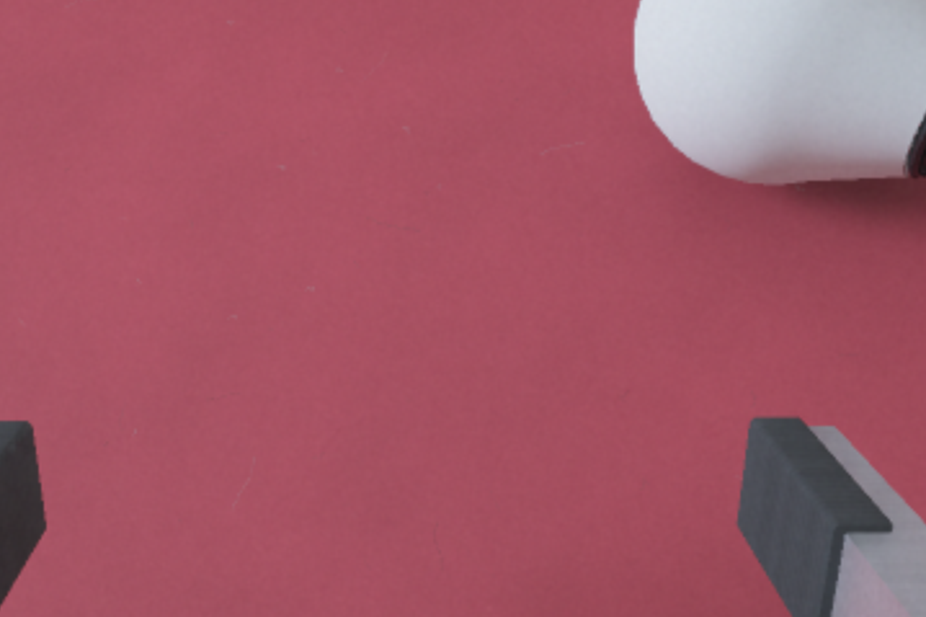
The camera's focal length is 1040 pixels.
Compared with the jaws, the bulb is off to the right.
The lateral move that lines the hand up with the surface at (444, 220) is 1.2cm right.
